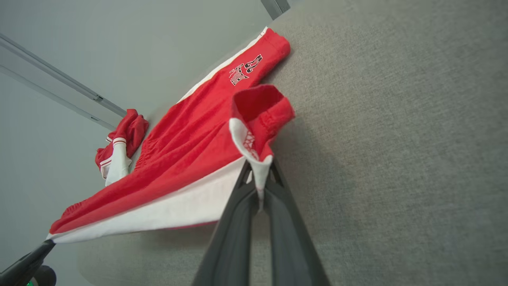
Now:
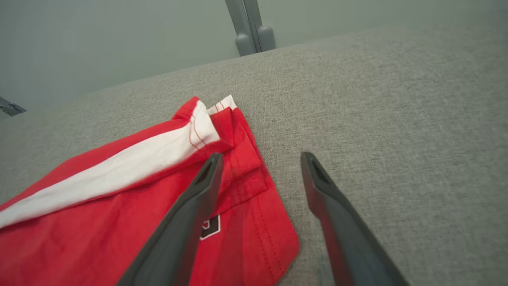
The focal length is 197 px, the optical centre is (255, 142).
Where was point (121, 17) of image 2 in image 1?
[202, 40]
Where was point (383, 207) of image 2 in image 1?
[326, 24]
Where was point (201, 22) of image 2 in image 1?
[249, 24]
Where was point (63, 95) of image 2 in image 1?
hidden
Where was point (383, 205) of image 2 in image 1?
[326, 23]
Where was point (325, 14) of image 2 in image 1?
out of view
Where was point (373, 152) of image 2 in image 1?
[326, 11]
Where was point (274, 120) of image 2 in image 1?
[286, 26]
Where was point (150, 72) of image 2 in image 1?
hidden
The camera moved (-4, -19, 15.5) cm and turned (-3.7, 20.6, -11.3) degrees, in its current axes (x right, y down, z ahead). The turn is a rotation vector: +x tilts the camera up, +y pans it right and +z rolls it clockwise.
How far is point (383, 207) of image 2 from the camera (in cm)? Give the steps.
Match in image 1: (326, 24)
Lens distortion: small
With the camera's turn undone = (326, 24) rotated by (3.7, -20.6, 11.3) degrees = (276, 25)
Disparity in y = 25 - 207 = -182 px
Pixels from centre = 25 - 142 = -117 px
Depth = (focal length * move down - pixels from centre * move ahead) / disparity = (197 * (-19) - (-117) * 15.5) / (-182) = (-3743 - (-1813.5)) / (-182) = -1929.5 / (-182) = 10.6 cm
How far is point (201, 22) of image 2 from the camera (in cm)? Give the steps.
Match in image 1: (249, 24)
Lens distortion: small
With the camera's turn undone = (249, 24) rotated by (3.7, -20.6, 11.3) degrees = (201, -8)
Disparity in y = -8 - 22 = -30 px
Pixels from centre = -8 - 142 = -150 px
Depth = (focal length * move down - pixels from centre * move ahead) / disparity = (197 * (-19) - (-150) * 15.5) / (-30) = (-3743 - (-2325)) / (-30) = -1418 / (-30) = 47.3 cm
